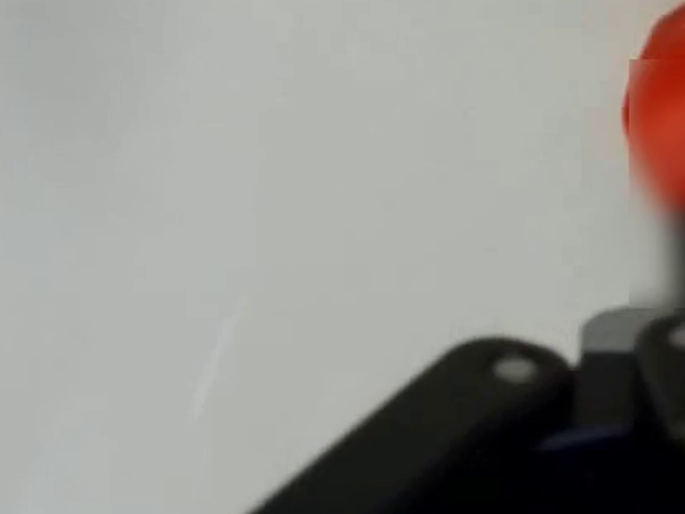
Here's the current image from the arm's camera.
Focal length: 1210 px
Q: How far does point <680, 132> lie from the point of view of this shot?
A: 22.6cm
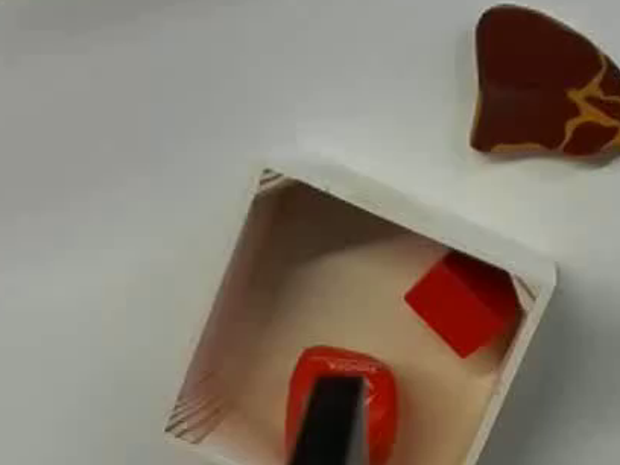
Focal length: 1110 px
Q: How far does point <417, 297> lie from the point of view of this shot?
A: 48.6cm
